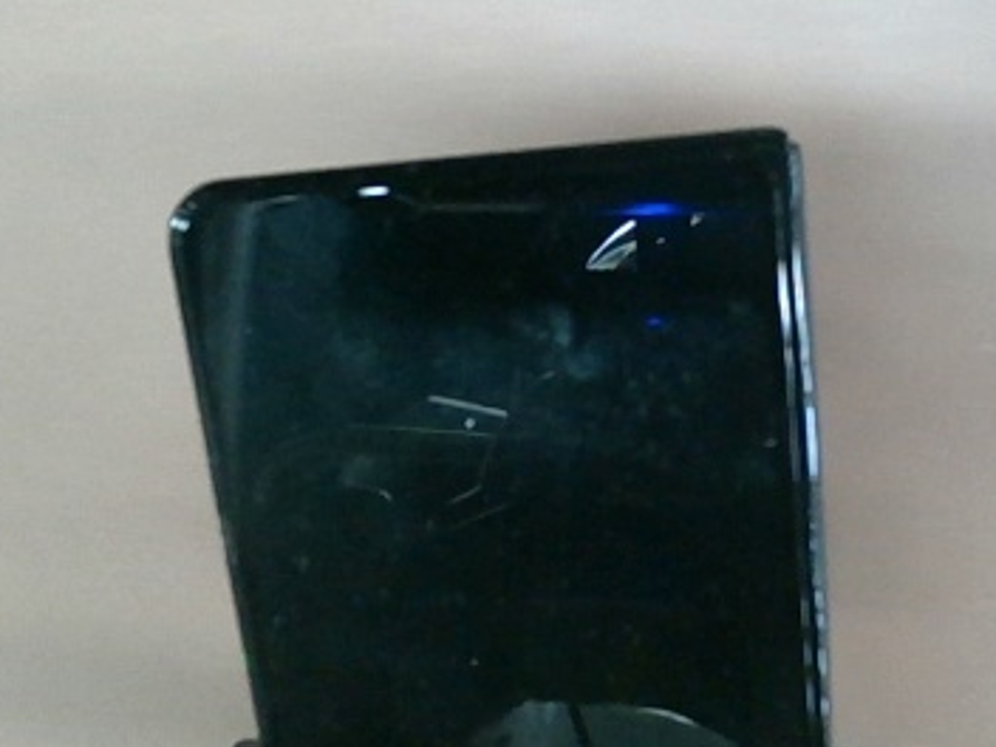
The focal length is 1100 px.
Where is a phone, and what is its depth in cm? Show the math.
Location: (507, 383)
Opposite edges: (245, 629), (821, 593)
Size in the image = sqrt((821 - 245)**2 + (629 - 593)**2) = 577 px
Real size ~ 6.7 cm
Distance from the camera = focal length * real size / size in the image = 1100 * 6.7 / 577 = 12.8 cm
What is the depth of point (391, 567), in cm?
12.4
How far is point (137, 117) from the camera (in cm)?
24.3
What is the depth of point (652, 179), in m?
0.11
